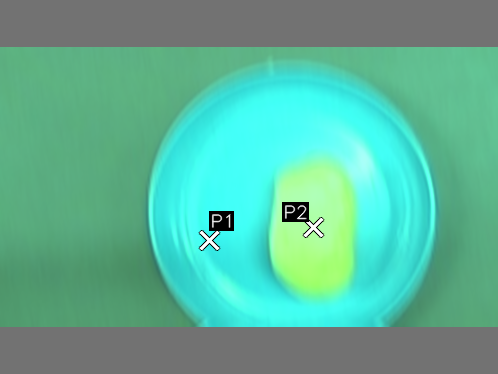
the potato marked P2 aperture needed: 5.5 centimetres
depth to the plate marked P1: 56.3 centimetres
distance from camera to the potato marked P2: 50.7 centimetres
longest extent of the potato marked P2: 9.0 centimetres
